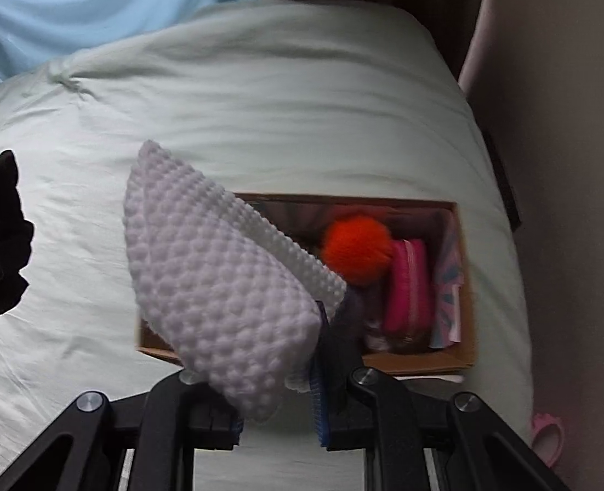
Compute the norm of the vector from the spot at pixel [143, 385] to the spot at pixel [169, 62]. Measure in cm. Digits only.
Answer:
54.8
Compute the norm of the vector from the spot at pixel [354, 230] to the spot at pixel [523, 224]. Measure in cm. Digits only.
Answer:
47.8
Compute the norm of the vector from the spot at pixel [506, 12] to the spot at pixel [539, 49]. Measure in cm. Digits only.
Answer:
13.0
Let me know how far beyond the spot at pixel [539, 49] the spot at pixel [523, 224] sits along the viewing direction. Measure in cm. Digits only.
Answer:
16.5
